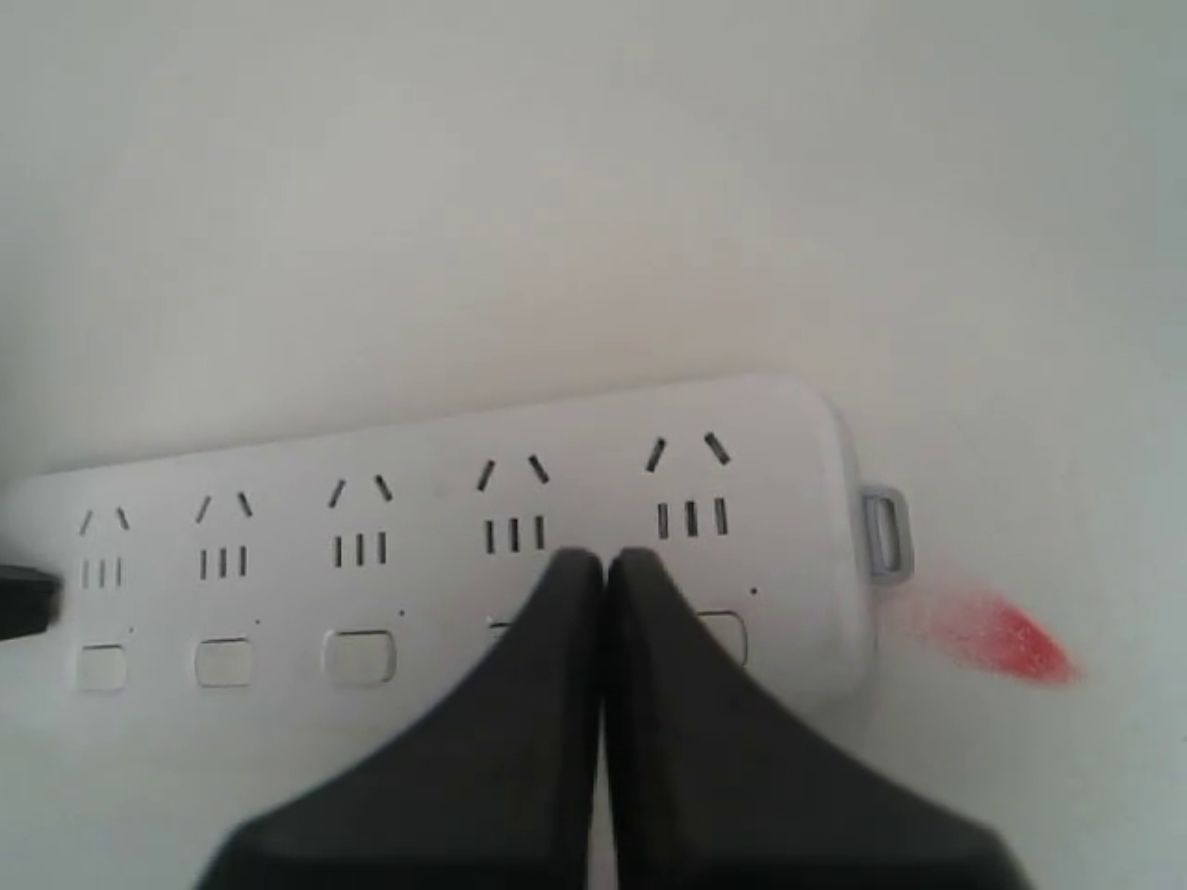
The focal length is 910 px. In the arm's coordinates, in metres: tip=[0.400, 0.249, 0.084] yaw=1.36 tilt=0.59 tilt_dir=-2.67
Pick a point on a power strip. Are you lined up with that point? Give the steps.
Power strip: at (319, 579)
Where the gripper would land: (730, 604)
Error right in the image: about -0.103 m
Error up in the image: about -0.001 m
Image right, in the arm's axes = (cos(yaw), sin(yaw)) = (cos(1.36), sin(1.36)) = (0.209, 0.978)
Image up, in the arm's axes = (-sin(yaw), cos(yaw)) = (-0.978, 0.209)
Move = error right * image right + error up * image up = -0.103 * (0.209, 0.978) + (-0.001) * (-0.978, 0.209) = (-0.021, -0.101) m
Goal = tip + move = (0.400, 0.249) + (-0.021, -0.101) = (0.379, 0.148) m
Length of the move = sqrt((-0.021)^2 + (-0.101)^2) = 0.103 m
Lined up (within 0.02 m)? 0.103 >= 0.02, so no
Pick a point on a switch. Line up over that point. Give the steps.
Switch: at (360, 657)
Where the gripper would land: (730, 604)
Error right in the image: about -0.089 m
Error up in the image: about -0.017 m
Image right, in the arm's axes = (cos(yaw), sin(yaw)) = (cos(1.36), sin(1.36)) = (0.209, 0.978)
Image up, in the arm's axes = (-sin(yaw), cos(yaw)) = (-0.978, 0.209)
Move = error right * image right + error up * image up = -0.089 * (0.209, 0.978) + (-0.017) * (-0.978, 0.209) = (-0.002, -0.091) m
Goal = tip + move = (0.400, 0.249) + (-0.002, -0.091) = (0.398, 0.158) m
Length of the move = sqrt((-0.002)^2 + (-0.091)^2) = 0.091 m
Lined up to begin with (within 0.02 m)? 0.091 >= 0.02, so no
